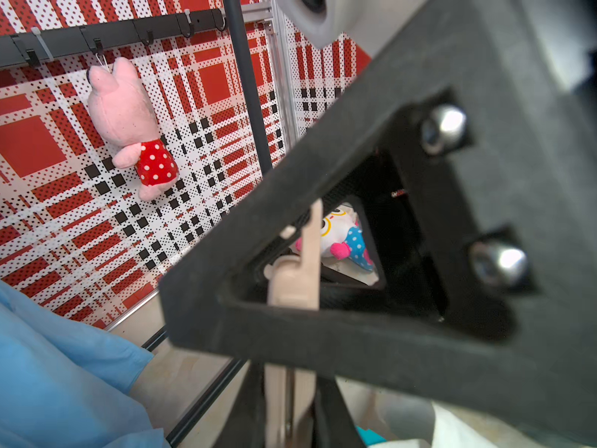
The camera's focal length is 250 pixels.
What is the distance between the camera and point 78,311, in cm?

50

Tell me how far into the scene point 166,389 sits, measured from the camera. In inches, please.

16

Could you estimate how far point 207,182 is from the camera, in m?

0.65

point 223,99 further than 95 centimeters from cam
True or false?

False.

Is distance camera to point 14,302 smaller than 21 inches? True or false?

True.

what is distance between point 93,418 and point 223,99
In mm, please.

593

